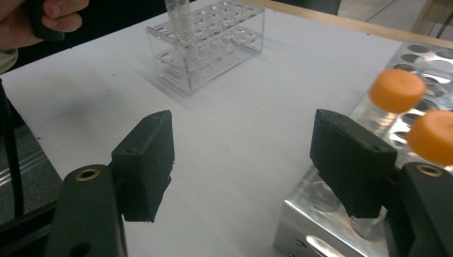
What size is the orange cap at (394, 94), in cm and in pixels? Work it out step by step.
Physical size ≈ 2.1 cm
Edges: (386, 109), (408, 72)
Apparent size = √((408 - 386)² + (109 - 72)²) = 43 px
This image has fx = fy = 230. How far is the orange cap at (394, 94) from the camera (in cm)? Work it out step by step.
Depth = focal length · physical size / apparent size = 230 · 2.1 / 43 = 11.2 cm
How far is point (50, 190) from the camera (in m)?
1.005
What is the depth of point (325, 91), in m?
0.309
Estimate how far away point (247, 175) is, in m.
0.228
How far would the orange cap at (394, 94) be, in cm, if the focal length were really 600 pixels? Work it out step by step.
Depth = focal length · physical size / apparent size = 600 · 2.1 / 43 = 29.3 cm
